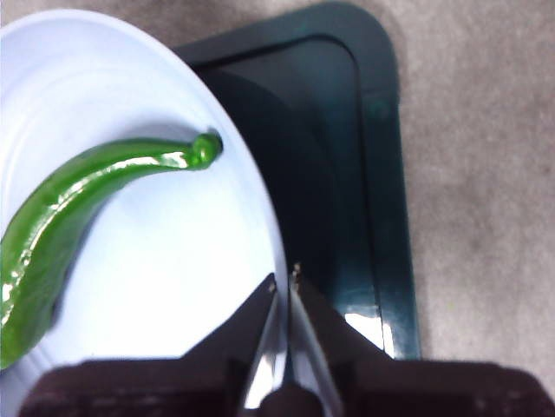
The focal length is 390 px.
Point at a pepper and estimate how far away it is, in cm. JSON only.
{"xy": [41, 239], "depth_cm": 16.8}
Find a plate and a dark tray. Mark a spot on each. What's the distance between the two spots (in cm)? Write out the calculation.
Plate: at (179, 247), depth ≈ 16.9 cm
Dark tray: at (303, 80), depth ≈ 15.1 cm
Offset in the image plane ≈ 8.4 cm
Depth offset = 16.9 - 15.1 = 1.8 cm
Distance = sqrt(offset in the image plane^2 + depth offset^2) = sqrt(8.4^2 + 1.8^2) = 8.6 cm
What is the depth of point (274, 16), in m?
0.15
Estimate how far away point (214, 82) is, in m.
0.17
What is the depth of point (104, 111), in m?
0.17
